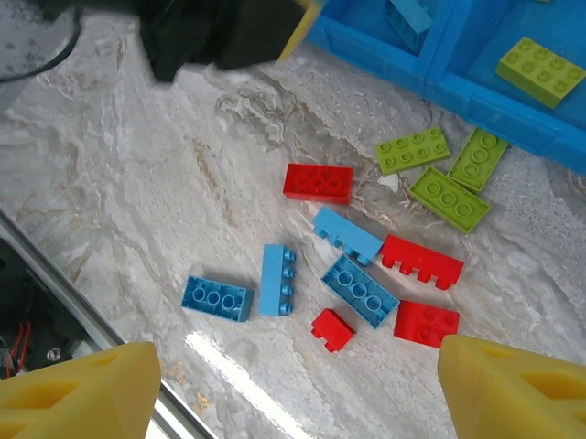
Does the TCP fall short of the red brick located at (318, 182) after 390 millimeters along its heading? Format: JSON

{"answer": false}

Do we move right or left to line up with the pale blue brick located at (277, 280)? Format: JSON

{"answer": "left"}

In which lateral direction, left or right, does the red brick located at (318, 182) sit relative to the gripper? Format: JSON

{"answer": "right"}

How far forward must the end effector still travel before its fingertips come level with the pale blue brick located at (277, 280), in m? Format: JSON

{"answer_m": 0.197}

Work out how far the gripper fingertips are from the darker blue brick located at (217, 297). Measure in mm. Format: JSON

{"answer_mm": 271}

